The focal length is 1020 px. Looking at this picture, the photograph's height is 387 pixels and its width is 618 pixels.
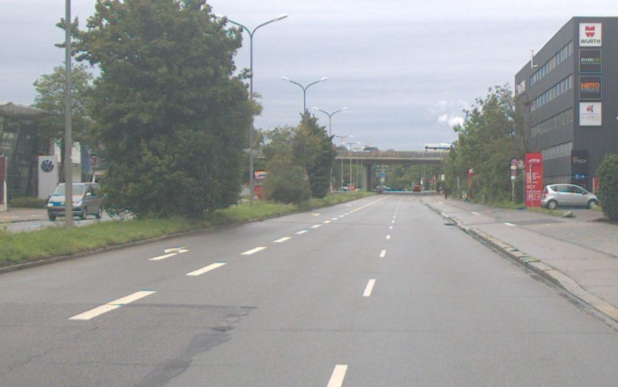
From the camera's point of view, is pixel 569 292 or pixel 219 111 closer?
pixel 569 292

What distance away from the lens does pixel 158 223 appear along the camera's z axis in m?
32.2

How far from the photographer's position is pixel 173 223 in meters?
32.4

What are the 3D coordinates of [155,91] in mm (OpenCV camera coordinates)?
(-5011, -3202, 34530)

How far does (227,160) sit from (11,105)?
40.0m

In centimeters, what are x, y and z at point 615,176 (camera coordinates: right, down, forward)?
(1172, -65, 3800)

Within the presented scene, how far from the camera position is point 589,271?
17.1 metres

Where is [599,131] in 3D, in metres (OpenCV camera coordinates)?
(19.59, -4.03, 67.25)

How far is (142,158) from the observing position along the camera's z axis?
34160mm

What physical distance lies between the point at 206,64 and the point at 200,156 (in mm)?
2966

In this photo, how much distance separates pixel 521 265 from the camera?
20.5 m

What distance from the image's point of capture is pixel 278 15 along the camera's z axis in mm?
56939

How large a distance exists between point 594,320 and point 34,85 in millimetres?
74838

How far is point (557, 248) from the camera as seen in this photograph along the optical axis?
2337 centimetres

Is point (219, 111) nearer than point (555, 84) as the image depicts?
Yes

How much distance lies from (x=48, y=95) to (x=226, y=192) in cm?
4157

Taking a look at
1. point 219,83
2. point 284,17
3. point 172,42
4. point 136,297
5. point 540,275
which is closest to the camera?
point 136,297

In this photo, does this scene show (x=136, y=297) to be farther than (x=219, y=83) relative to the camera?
No

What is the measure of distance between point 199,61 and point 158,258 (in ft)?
43.3

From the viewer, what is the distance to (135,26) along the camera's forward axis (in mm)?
33445

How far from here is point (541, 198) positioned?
208ft

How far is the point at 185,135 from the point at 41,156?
4826 centimetres

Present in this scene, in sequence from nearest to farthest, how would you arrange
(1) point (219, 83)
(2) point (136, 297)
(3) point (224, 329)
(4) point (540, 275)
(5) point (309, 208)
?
(3) point (224, 329)
(2) point (136, 297)
(4) point (540, 275)
(1) point (219, 83)
(5) point (309, 208)
